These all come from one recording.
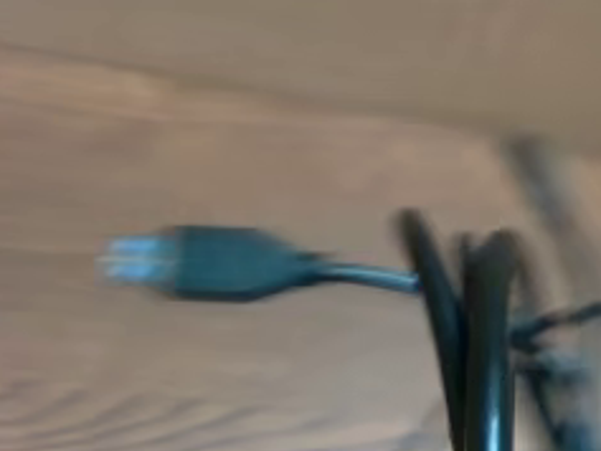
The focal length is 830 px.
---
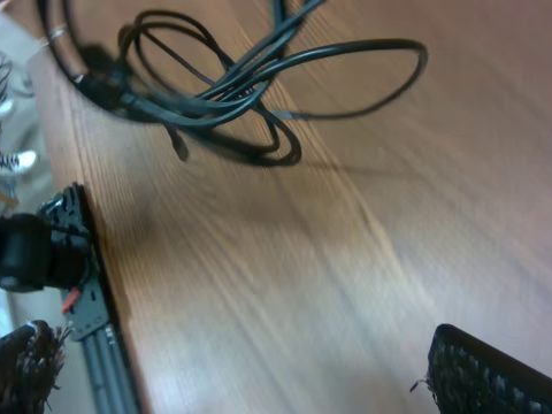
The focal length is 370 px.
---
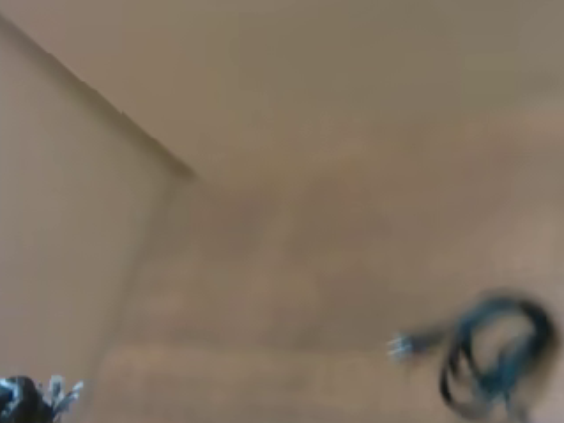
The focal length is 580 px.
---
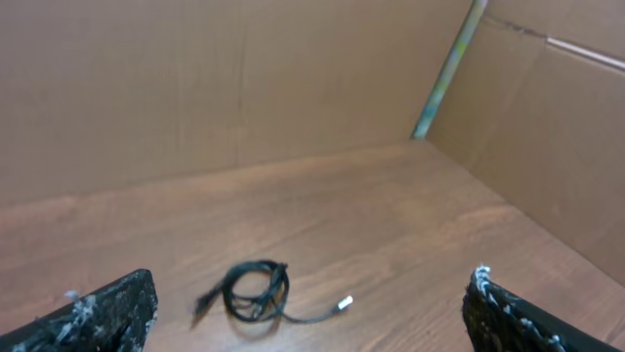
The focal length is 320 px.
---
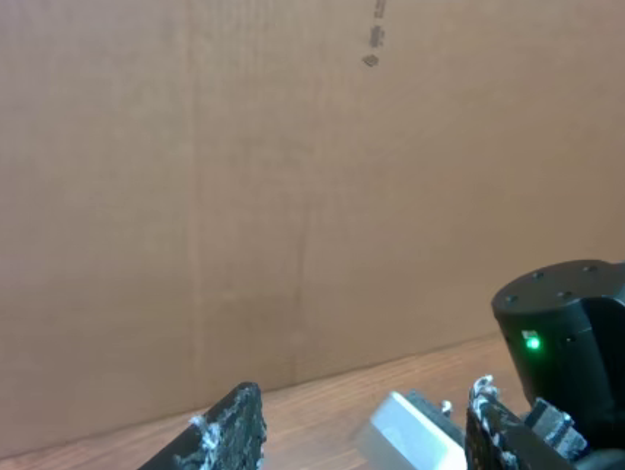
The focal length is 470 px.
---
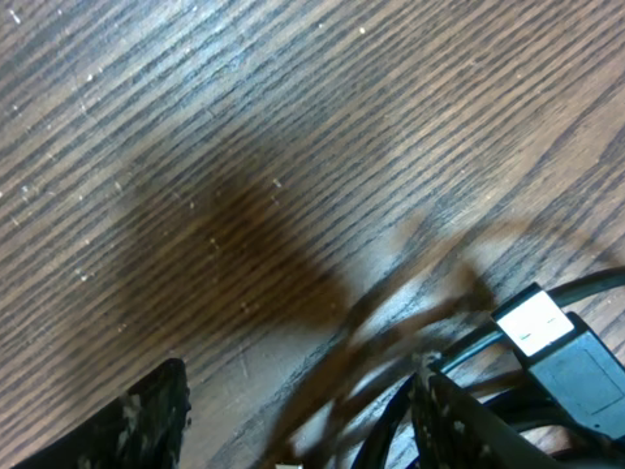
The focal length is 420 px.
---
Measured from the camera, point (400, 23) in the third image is 734mm away.
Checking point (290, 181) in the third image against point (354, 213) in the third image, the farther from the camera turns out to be point (290, 181) in the third image.
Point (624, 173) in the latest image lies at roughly 119mm from the camera.
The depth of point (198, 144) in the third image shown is 1148mm.
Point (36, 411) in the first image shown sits 494mm from the camera.
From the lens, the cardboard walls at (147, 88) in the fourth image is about 639mm away.
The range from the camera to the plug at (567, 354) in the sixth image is 91mm.
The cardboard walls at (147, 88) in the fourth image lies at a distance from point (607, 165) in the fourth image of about 1078mm.
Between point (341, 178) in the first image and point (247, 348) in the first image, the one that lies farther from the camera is point (341, 178) in the first image.
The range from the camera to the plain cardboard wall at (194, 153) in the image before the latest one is 498mm.
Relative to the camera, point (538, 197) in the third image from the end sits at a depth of 918mm.
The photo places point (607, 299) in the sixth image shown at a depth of 126mm.
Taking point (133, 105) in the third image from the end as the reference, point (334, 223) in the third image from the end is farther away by 125mm.
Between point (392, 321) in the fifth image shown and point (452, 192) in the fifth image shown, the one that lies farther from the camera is point (392, 321) in the fifth image shown.
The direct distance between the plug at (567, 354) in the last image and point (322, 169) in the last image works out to 70mm.
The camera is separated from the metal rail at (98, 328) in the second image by 492mm.
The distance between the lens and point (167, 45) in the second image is 650mm.
